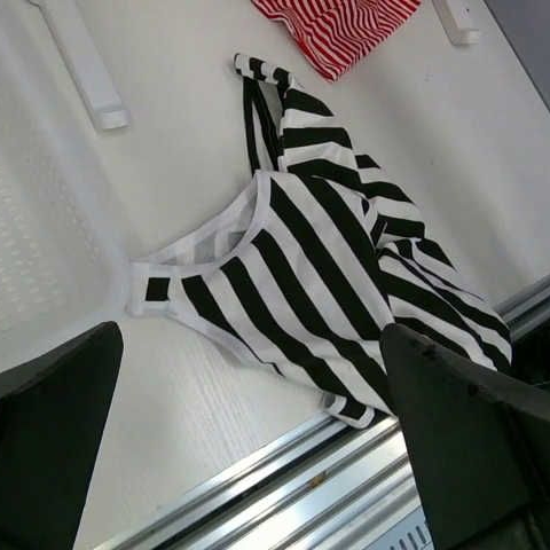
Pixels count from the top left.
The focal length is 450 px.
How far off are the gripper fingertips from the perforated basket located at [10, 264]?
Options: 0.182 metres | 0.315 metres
0.315 metres
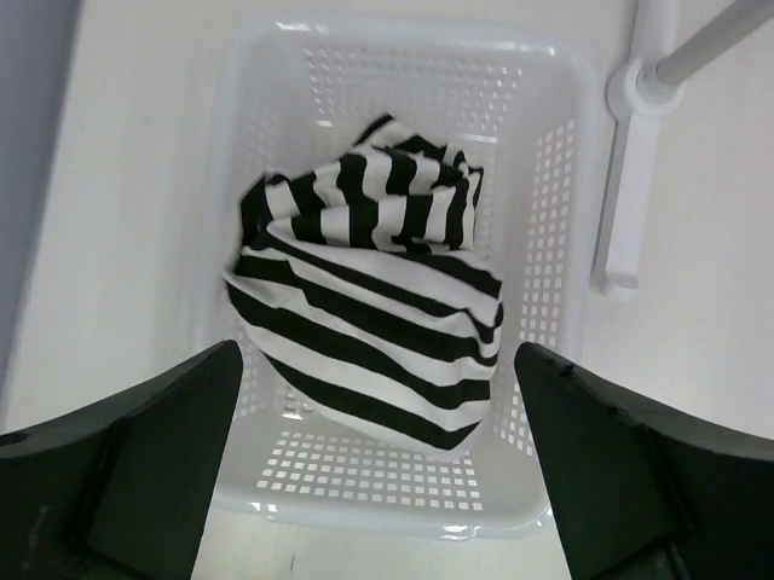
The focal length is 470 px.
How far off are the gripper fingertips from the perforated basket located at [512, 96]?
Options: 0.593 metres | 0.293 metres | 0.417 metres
0.293 metres
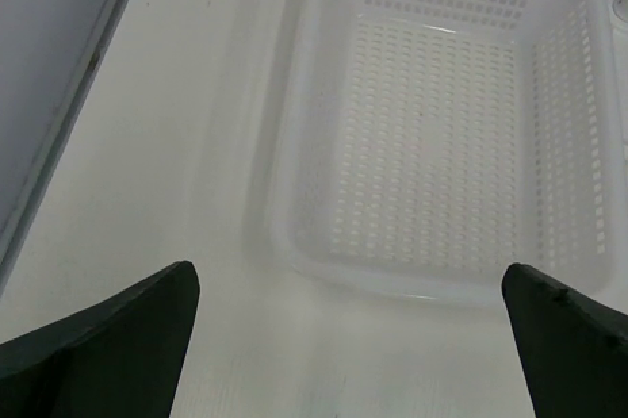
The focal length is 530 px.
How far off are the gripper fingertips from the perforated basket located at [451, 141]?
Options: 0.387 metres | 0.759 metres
0.387 metres
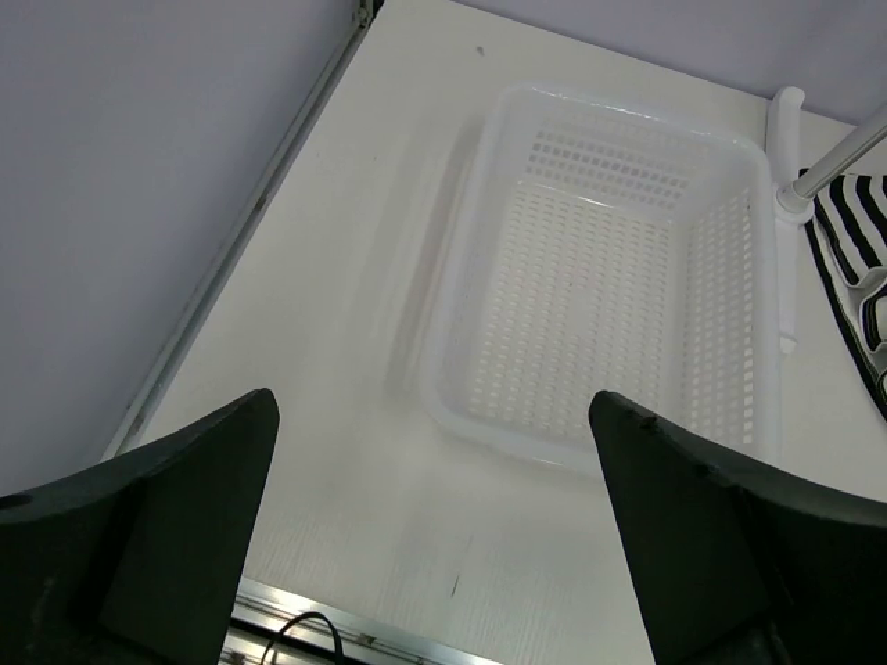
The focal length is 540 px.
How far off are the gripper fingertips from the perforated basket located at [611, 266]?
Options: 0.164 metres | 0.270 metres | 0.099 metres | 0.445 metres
0.445 metres
